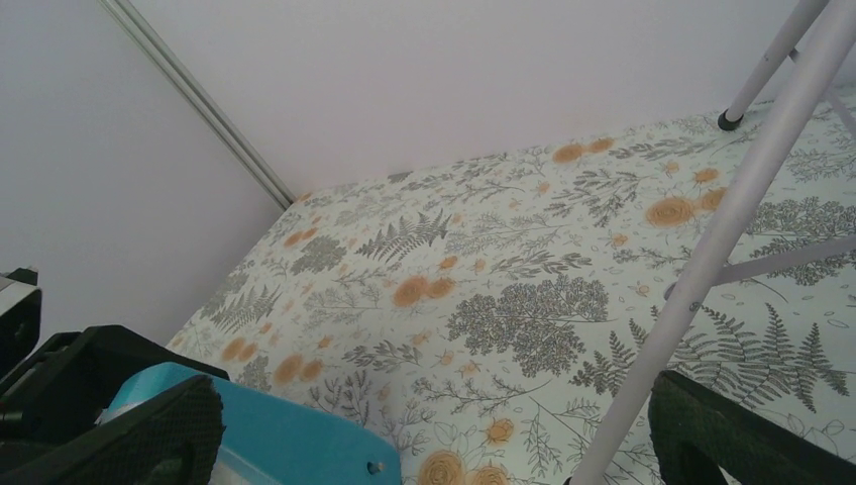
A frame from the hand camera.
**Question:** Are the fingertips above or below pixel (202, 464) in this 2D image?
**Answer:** In the 2D image, the fingertips are above pixel (202, 464).

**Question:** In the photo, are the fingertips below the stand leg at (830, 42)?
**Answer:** Yes.

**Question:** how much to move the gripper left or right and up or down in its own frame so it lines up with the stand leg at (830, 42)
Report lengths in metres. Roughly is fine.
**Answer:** It's 0.14 metres right and 0.07 metres up.

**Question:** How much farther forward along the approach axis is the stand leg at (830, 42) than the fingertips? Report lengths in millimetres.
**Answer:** 101 millimetres.

